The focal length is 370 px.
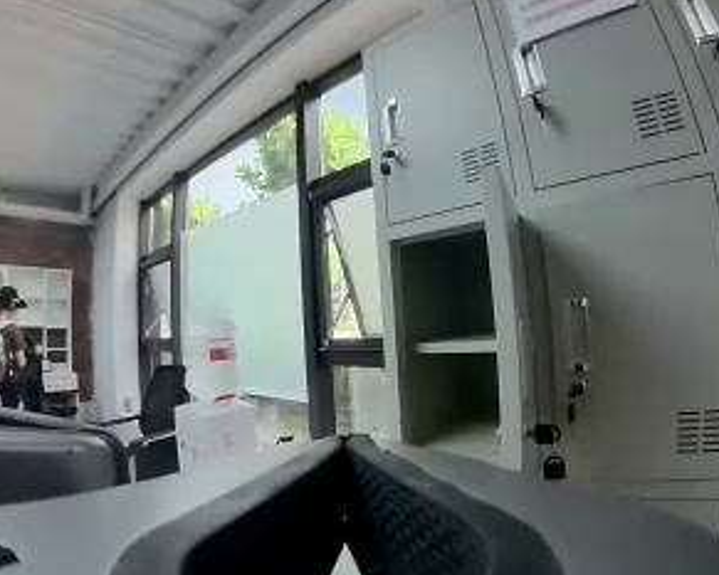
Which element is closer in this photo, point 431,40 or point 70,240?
point 431,40

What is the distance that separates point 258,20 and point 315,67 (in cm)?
39.7

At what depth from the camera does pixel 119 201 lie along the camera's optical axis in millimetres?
3371

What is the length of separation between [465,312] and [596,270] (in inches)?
19.78

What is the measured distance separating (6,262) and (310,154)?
3.79 m

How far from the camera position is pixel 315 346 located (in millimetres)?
1831

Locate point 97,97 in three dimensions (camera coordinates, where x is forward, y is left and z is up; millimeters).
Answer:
(2163, 1906, 1346)

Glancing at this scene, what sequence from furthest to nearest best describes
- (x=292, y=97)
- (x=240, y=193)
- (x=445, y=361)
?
(x=240, y=193) > (x=292, y=97) > (x=445, y=361)

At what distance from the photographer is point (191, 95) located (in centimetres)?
208.4

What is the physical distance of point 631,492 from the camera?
0.44 m

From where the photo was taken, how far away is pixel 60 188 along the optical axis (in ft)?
11.65

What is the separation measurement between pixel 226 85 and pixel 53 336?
346.1 cm

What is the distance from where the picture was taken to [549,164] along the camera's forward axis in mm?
528

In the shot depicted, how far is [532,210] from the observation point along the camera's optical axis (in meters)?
0.55

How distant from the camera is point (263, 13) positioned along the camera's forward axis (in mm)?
1612

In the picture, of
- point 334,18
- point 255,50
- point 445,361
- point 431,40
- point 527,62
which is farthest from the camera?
point 255,50

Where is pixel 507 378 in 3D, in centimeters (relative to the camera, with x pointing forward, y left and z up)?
(34.4, -14.1, -8.9)

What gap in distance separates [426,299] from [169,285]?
296.9 cm

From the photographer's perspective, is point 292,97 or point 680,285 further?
point 292,97

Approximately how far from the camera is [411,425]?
0.72m

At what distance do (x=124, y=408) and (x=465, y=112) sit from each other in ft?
13.05

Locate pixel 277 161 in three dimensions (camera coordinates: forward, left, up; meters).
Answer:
(2.200, 0.507, 0.778)

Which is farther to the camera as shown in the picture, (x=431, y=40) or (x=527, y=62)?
(x=431, y=40)
